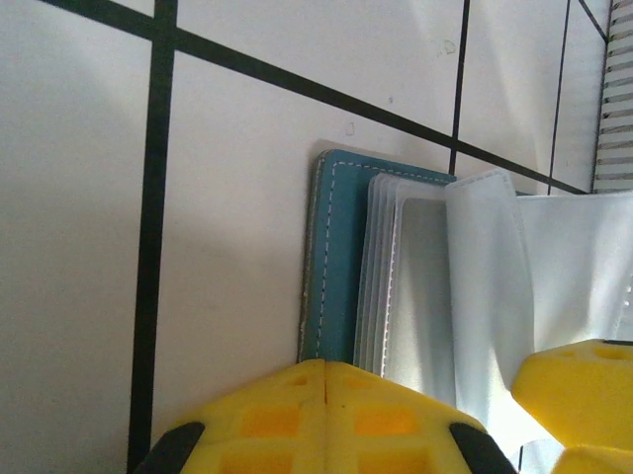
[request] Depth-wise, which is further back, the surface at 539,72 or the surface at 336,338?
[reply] the surface at 539,72
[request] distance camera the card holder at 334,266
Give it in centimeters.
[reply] roughly 9.2 cm
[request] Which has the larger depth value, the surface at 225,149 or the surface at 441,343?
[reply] the surface at 441,343
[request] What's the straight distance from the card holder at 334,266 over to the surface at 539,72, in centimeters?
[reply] roughly 15.7 cm
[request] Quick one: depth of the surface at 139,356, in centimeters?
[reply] roughly 6.9 cm
